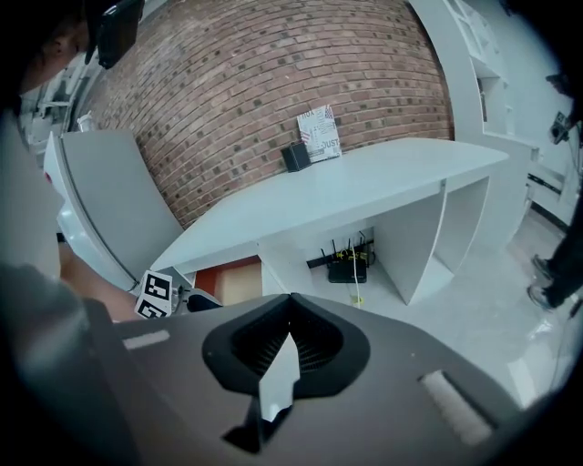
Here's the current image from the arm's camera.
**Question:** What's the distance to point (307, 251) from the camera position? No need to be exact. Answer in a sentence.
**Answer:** In camera coordinates, point (307, 251) has a depth of 94 cm.

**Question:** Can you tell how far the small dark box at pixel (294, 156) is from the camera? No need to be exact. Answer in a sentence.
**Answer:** The photo places the small dark box at pixel (294, 156) at a depth of 56 cm.

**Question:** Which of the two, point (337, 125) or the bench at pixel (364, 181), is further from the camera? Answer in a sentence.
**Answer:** Of point (337, 125) and the bench at pixel (364, 181), the more remote from the camera is point (337, 125).

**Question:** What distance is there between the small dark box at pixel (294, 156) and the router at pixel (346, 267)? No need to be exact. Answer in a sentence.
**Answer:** The vector from the small dark box at pixel (294, 156) to the router at pixel (346, 267) has a length of 78 cm.

